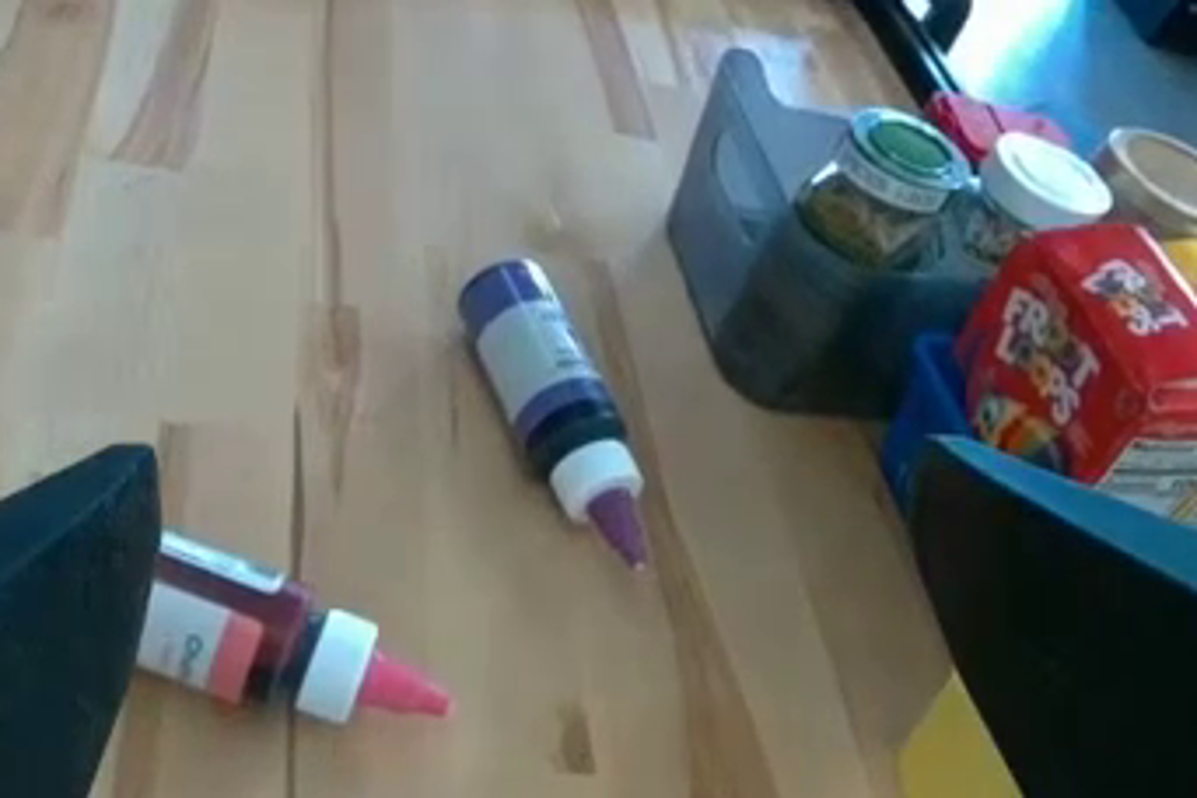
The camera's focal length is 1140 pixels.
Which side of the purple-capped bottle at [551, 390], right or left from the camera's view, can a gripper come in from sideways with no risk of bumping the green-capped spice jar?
Left
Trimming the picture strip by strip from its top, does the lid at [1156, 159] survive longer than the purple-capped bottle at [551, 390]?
No
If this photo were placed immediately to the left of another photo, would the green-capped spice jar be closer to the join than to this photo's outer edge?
Yes
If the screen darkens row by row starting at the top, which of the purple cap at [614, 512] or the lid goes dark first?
The lid
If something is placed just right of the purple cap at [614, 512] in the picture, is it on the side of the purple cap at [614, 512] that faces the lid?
Yes
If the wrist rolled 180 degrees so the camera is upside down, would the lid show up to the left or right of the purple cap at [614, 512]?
Left
